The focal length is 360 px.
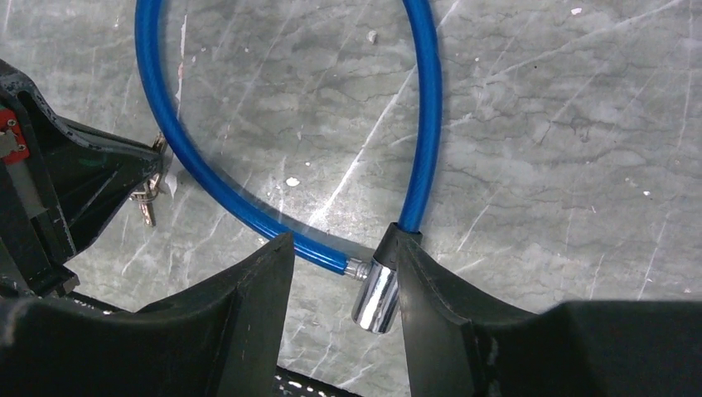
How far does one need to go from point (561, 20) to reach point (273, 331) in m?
0.19

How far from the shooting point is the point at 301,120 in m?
0.21

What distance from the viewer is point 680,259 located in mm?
179

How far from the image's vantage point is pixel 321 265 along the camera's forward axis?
21.3cm

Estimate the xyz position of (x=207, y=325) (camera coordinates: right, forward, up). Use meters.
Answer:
(-0.026, 0.065, -0.023)

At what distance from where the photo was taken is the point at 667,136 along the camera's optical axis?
0.17m

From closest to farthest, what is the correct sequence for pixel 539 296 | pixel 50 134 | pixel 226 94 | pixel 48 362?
pixel 48 362 < pixel 50 134 < pixel 539 296 < pixel 226 94

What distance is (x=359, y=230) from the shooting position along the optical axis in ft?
0.72

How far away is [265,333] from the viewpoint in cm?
10.4

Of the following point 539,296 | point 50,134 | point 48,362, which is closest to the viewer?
point 48,362

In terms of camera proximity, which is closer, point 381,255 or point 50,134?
point 50,134

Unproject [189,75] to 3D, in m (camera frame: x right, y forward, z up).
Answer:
(-0.101, 0.224, 0.077)

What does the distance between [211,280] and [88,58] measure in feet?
0.76

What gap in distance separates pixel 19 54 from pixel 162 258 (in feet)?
0.57

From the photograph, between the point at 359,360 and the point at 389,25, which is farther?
the point at 359,360

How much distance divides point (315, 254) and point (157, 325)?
0.16 m

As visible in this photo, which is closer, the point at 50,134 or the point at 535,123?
the point at 50,134

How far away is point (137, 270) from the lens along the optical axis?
10.57 inches

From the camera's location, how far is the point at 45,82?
0.25 metres

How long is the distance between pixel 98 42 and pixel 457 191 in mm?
248

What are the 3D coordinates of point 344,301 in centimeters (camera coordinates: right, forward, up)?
(-0.4, 23.1, -6.6)

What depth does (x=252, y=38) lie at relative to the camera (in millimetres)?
209

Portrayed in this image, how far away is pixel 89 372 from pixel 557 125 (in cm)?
20.1
